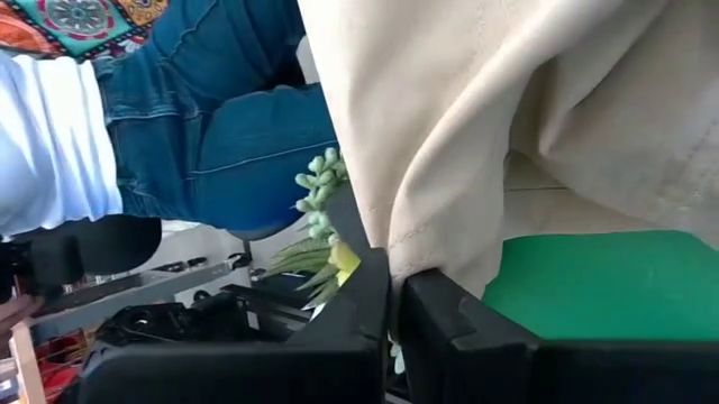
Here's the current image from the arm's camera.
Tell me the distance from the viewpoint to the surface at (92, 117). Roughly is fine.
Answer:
Approximately 521 mm.
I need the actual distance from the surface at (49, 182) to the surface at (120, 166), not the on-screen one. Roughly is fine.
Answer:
About 87 mm, straight-line.
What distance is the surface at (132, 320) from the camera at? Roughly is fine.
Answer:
I'd say 365 mm.
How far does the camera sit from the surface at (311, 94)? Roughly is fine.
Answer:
536 mm or so.
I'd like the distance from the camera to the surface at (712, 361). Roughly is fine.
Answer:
It's 34 mm away.
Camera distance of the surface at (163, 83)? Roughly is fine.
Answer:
Somewhere near 556 mm.
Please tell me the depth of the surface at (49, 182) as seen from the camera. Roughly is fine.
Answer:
It's 498 mm away.
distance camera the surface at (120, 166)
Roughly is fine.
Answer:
That's 547 mm.
